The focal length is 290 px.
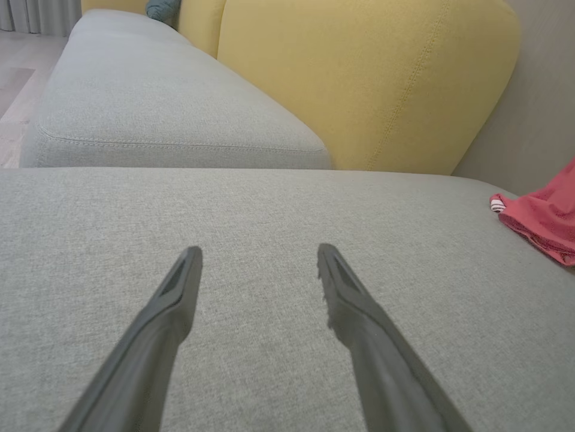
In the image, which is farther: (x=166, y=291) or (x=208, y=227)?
(x=208, y=227)

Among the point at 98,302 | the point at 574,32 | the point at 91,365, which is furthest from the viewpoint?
the point at 574,32

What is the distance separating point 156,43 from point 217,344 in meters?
1.219

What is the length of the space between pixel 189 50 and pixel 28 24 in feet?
8.861

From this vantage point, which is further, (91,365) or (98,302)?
(98,302)

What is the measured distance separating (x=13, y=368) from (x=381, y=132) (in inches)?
24.87

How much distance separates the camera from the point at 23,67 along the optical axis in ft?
5.289

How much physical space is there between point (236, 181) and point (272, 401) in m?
0.230

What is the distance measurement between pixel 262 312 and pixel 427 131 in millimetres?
588

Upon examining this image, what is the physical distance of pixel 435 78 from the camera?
1.826 feet

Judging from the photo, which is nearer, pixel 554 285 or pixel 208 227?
pixel 208 227

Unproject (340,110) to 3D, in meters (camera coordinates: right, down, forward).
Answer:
(0.117, -0.236, 0.677)

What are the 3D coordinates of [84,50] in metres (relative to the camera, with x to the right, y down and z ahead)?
(-0.552, -0.454, 0.746)

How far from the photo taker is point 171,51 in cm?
96.2

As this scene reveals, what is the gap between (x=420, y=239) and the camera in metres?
0.292

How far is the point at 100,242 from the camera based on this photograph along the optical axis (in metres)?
0.181

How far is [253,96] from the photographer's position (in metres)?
0.726

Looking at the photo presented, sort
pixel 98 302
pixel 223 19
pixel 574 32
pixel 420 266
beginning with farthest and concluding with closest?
pixel 223 19
pixel 574 32
pixel 420 266
pixel 98 302

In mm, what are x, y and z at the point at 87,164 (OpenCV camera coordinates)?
(-286, -74, 392)

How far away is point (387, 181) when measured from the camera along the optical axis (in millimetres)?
437

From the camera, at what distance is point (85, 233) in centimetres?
18.5

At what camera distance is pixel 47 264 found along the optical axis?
0.510 ft

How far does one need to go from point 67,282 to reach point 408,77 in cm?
60.3
